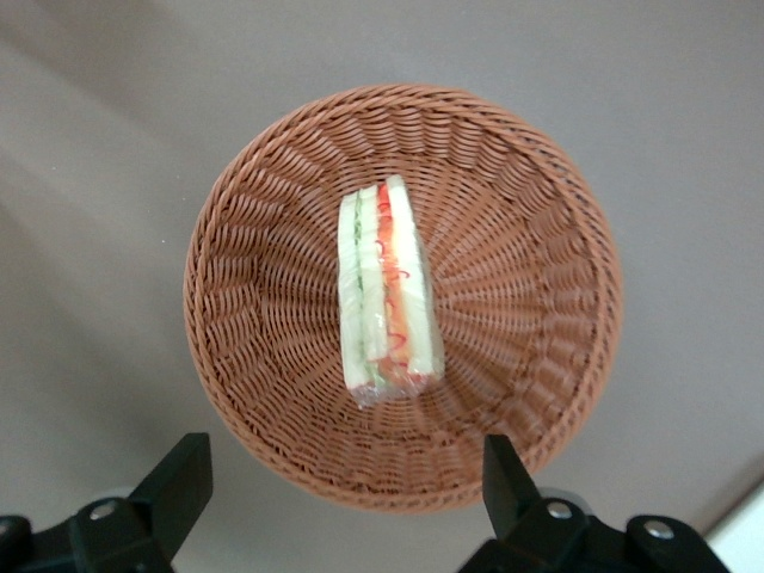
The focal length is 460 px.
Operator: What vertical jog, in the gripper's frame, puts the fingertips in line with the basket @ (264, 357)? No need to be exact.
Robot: Down by 3cm.
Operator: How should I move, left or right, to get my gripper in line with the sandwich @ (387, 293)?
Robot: Right.
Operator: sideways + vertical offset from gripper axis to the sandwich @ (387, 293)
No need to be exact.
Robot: Right by 1cm; up by 4cm.
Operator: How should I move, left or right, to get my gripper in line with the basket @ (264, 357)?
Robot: Left.
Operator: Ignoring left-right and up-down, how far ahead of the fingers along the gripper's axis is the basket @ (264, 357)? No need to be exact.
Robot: 20cm.
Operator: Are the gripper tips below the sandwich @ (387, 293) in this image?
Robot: Yes.
